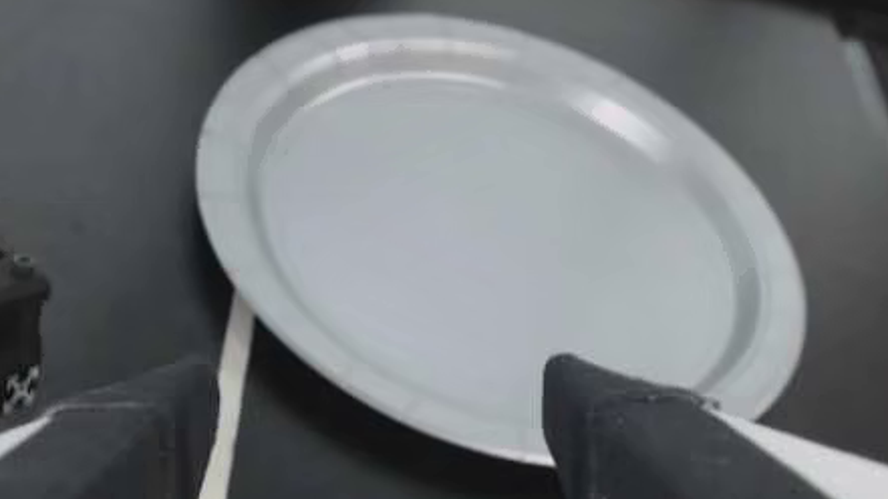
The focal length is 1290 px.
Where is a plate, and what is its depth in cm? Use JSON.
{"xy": [446, 202], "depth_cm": 54.3}
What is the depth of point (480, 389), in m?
0.477
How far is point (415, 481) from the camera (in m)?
0.445
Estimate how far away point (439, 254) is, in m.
0.520
